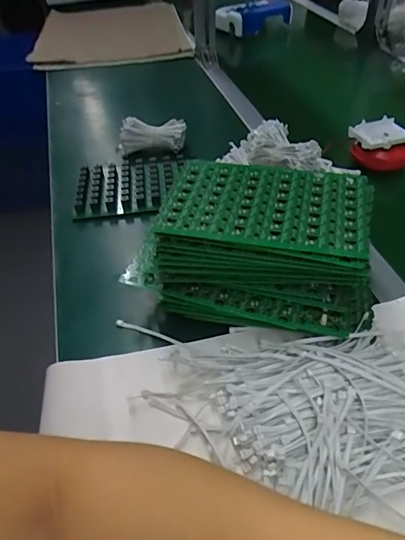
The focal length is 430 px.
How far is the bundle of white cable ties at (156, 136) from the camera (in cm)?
67.2
